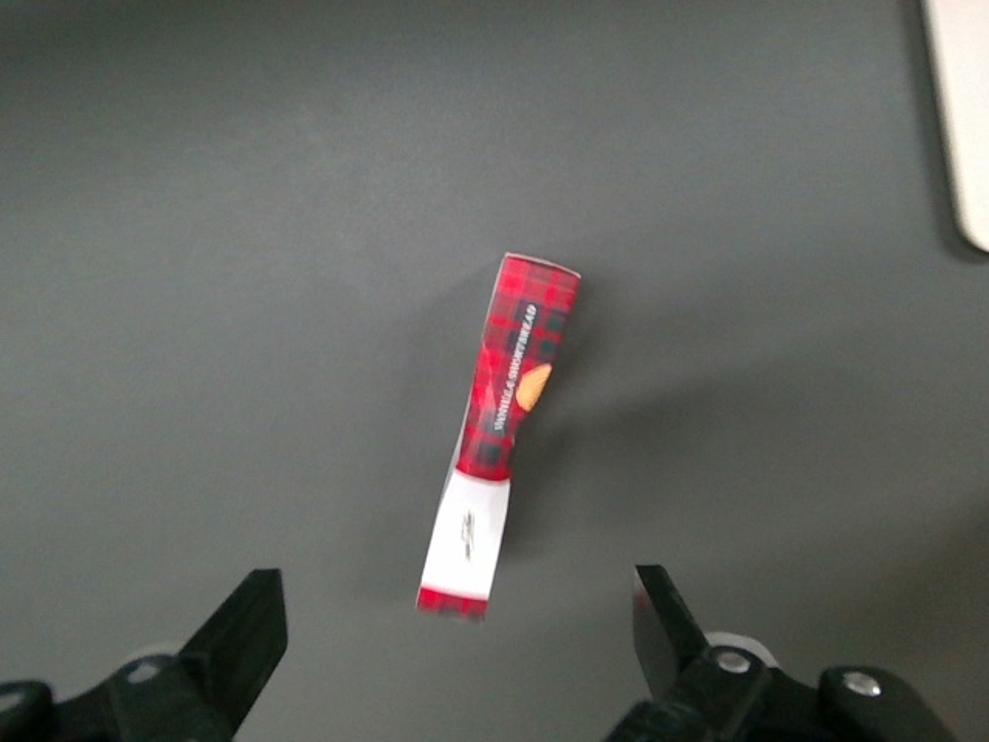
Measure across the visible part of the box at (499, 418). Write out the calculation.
Physical size: about 20.8 cm
Endpoints: (444, 612), (544, 261)
Size in pixels = sqrt((544 - 444)^2 + (612 - 261)^2) = 365 px
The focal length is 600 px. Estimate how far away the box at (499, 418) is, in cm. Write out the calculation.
Depth = focal length * physical size / size in pixels = 600 * 20.8 / 365 = 34.2 cm
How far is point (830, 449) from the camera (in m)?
0.44
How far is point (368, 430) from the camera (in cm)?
42.9
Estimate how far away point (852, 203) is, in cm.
40.2
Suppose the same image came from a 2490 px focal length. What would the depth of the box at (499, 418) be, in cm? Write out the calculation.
Depth = focal length * physical size / size in pixels = 2490 * 20.8 / 365 = 141.9 cm
